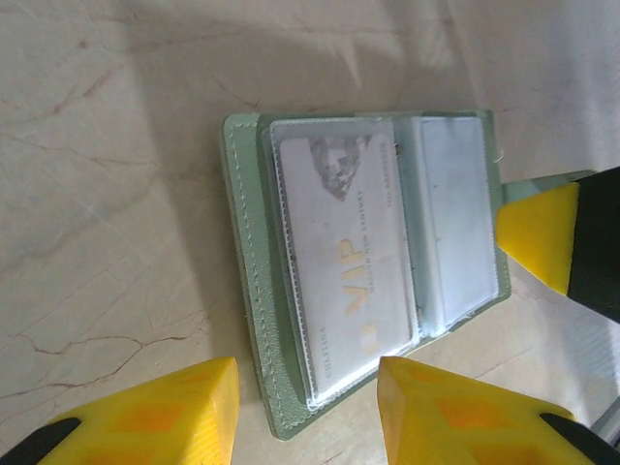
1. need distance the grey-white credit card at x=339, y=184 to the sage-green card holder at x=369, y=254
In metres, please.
around 0.029 metres
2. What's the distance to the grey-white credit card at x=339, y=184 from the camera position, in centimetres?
around 13.3 centimetres
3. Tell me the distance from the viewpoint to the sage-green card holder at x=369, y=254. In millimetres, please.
around 142 millimetres
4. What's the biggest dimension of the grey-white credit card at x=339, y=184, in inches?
around 3.5 inches
